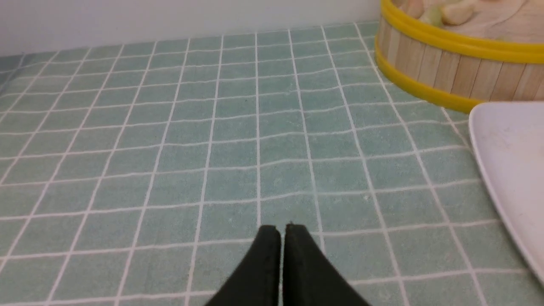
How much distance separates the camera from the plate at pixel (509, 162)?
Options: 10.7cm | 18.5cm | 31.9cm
31.9cm

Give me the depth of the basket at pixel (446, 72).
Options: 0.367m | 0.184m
0.367m

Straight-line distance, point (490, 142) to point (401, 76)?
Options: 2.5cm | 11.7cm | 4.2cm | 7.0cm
11.7cm

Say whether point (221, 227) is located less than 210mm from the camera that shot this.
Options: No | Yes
No

